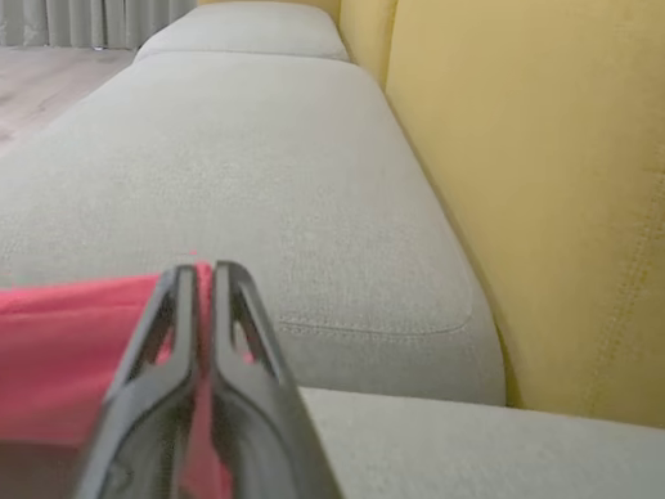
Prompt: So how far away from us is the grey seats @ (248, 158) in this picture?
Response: 69.7cm

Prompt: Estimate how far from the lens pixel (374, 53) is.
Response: 152.3cm

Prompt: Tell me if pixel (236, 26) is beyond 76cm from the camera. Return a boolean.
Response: True

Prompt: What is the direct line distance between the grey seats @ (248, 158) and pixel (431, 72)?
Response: 40.1cm

